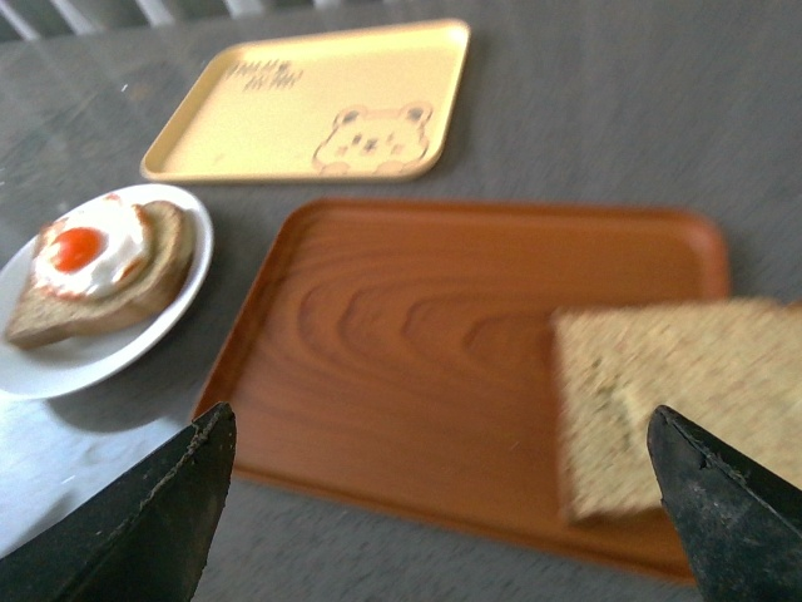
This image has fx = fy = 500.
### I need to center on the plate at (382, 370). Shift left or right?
left

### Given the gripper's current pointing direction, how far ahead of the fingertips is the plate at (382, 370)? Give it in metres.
0.172

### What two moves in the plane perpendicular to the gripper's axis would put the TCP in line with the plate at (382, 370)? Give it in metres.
0.020 left, then 0.119 down

